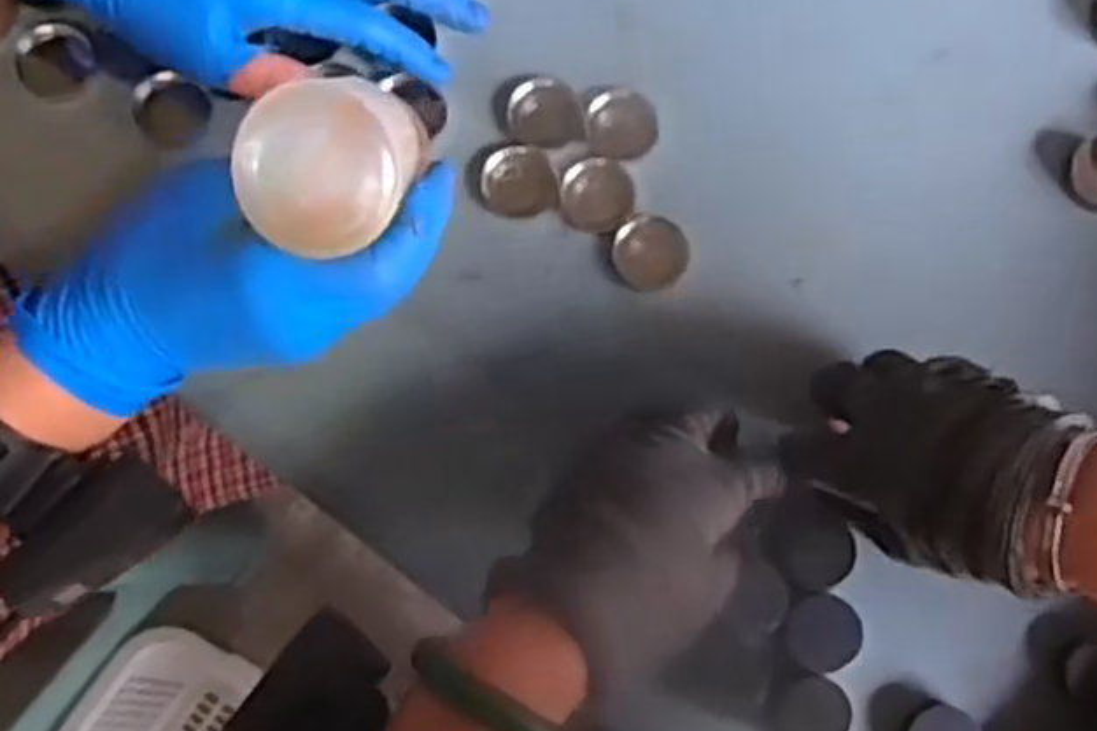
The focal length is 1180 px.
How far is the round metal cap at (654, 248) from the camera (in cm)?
53.4
